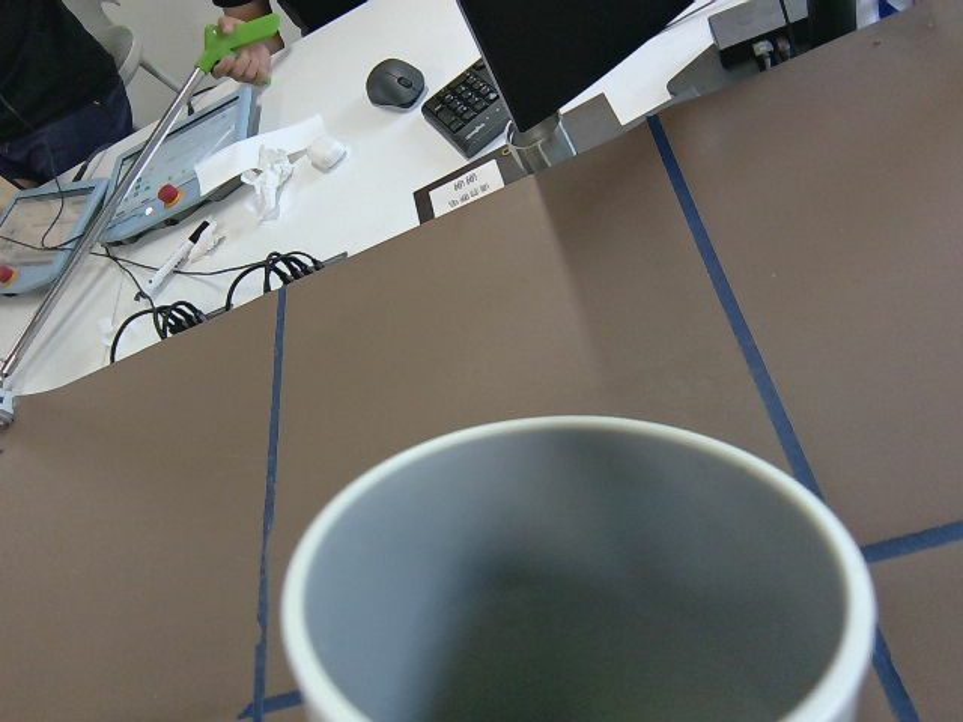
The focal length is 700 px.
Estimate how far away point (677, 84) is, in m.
0.76
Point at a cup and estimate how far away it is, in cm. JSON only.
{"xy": [557, 567], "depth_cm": 15.4}
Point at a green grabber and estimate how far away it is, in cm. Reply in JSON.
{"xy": [218, 45], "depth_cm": 112.5}
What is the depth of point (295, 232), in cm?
93.8
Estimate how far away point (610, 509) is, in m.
0.15
